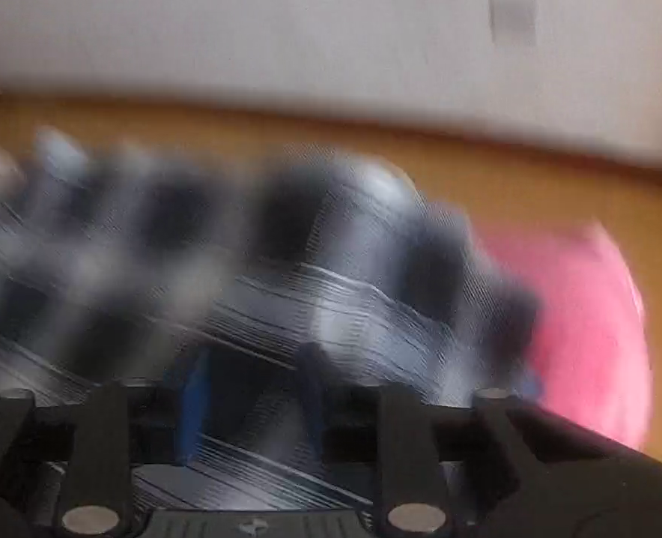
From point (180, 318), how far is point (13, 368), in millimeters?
76 mm.
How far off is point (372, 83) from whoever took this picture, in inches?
41.4 in.
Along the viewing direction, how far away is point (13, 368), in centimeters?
19.4 cm.
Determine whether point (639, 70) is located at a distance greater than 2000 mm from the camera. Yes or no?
No.
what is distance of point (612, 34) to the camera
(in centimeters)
76.2 cm.
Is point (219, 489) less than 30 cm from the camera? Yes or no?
Yes.
